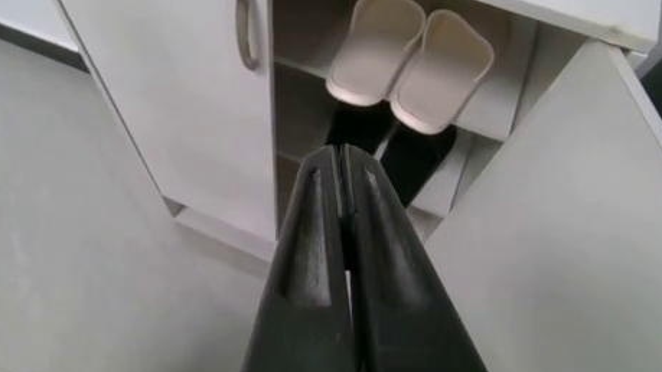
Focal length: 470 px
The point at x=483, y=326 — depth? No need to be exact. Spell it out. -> fifty-nine centimetres
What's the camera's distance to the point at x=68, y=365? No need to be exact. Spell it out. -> one hundred four centimetres
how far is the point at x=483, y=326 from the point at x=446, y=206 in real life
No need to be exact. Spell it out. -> twenty-six centimetres
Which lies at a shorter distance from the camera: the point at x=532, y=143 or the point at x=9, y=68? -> the point at x=532, y=143
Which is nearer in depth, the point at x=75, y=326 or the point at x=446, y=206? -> the point at x=446, y=206
